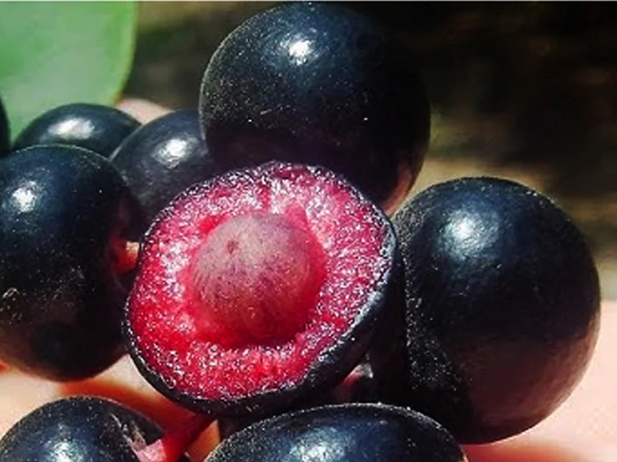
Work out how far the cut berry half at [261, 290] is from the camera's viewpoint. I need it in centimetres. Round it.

About 9cm from the camera.

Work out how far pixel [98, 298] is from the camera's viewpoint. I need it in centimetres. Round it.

About 9cm from the camera.

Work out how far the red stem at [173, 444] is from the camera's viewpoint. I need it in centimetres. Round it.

About 9cm from the camera.

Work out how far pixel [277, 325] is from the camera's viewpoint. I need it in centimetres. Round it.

About 9cm from the camera.

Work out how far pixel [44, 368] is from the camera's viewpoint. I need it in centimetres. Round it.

About 9cm from the camera.

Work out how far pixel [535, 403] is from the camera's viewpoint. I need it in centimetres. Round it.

About 9cm from the camera.

